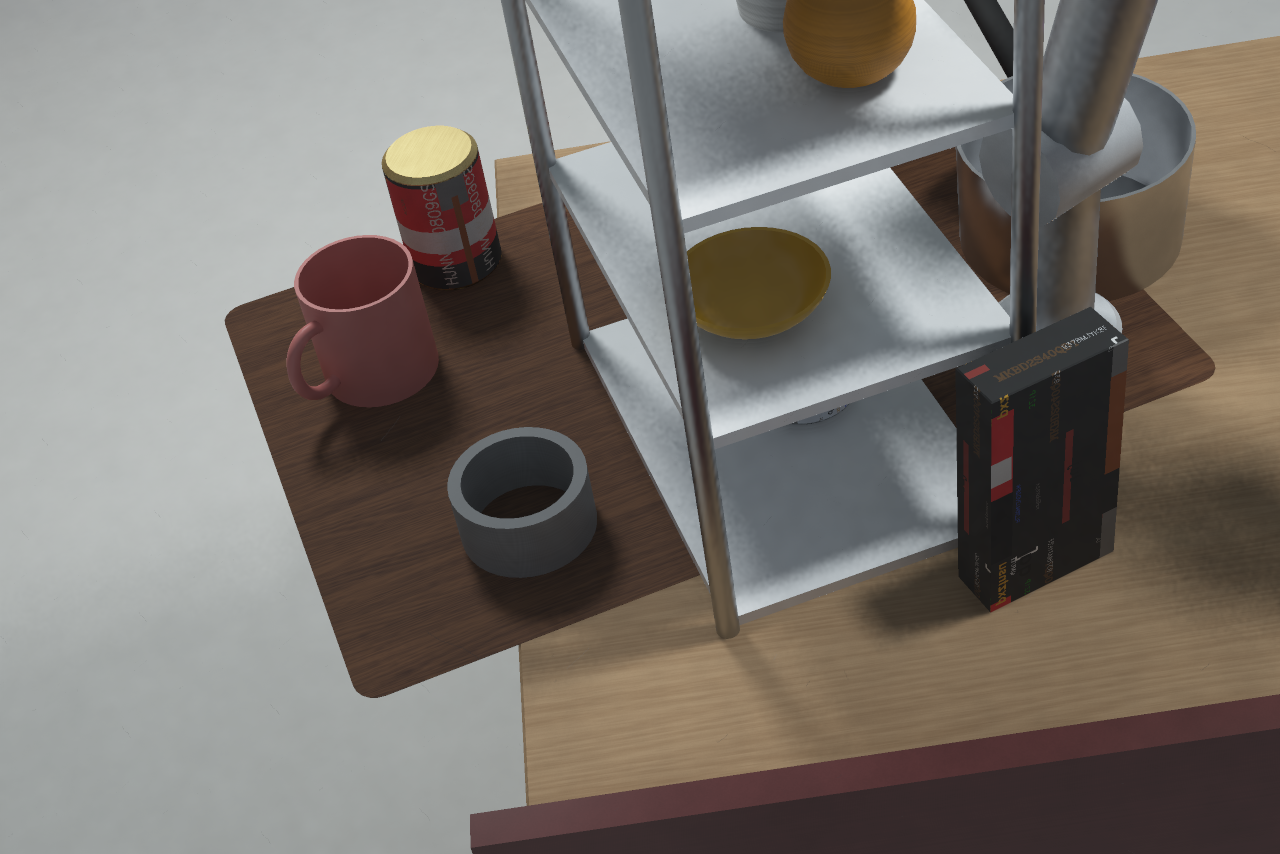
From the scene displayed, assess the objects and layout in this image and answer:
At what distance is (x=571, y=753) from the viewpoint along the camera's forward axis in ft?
3.66

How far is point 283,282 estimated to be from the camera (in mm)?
2497

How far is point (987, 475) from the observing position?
42.17 inches

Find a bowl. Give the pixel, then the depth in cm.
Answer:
(756,281), 114.4 cm

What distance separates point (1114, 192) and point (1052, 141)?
30.4 cm

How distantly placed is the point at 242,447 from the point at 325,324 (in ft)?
3.27

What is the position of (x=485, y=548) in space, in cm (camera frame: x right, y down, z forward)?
(-10.1, 8.0, 121.3)

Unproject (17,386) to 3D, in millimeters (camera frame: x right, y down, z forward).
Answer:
(-812, -53, 2410)

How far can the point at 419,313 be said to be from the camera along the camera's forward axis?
4.410ft

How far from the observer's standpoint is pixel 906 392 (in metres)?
1.29

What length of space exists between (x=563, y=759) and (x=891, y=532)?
0.26 m

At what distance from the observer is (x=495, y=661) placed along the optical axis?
197.4cm

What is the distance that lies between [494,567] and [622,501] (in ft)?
0.34

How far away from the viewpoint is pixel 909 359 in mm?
1082

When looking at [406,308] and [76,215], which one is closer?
[406,308]

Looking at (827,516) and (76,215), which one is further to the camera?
(76,215)

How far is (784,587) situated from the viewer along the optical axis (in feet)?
3.86

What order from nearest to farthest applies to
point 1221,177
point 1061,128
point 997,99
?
point 997,99 → point 1061,128 → point 1221,177
